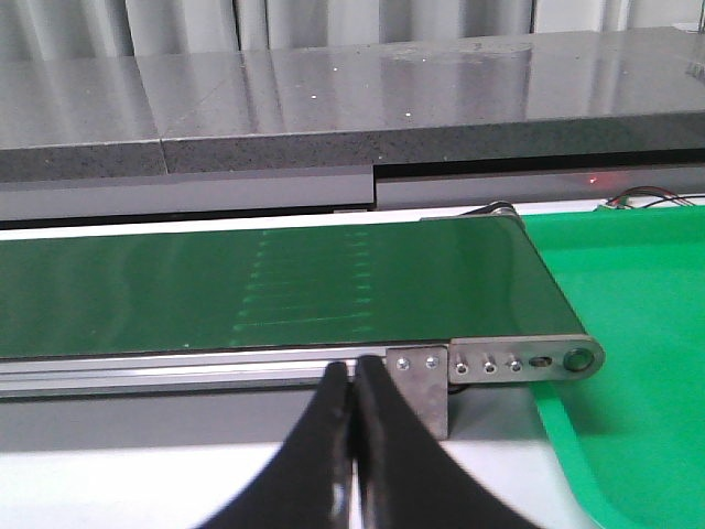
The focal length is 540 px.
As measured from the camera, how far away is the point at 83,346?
30.8 cm

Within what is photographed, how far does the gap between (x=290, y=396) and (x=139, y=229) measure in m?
0.335

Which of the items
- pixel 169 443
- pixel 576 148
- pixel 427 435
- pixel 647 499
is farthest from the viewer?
pixel 576 148

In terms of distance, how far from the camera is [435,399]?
30.8 cm

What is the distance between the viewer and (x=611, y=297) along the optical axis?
43.5cm

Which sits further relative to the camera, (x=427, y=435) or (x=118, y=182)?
(x=118, y=182)

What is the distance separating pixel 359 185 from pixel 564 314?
1.112 ft

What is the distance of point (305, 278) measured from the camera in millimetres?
359

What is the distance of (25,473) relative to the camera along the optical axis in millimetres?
320

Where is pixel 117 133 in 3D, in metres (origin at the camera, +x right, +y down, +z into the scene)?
(-0.253, -0.129, 0.596)

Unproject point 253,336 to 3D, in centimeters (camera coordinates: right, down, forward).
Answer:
(-5.4, 4.8, 30.7)

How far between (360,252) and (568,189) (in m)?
0.333

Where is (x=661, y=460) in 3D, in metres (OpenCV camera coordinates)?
(0.170, 0.113, 0.298)

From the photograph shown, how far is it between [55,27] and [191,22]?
0.930ft

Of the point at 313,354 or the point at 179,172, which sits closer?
the point at 313,354

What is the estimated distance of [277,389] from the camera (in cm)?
35.6

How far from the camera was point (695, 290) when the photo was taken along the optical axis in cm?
43.5

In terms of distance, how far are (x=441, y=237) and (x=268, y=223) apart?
26.2cm

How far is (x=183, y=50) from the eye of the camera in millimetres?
1175

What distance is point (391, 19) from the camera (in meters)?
1.131

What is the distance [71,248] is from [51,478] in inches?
6.75

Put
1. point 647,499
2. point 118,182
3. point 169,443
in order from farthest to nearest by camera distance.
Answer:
point 118,182
point 169,443
point 647,499

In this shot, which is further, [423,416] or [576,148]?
[576,148]
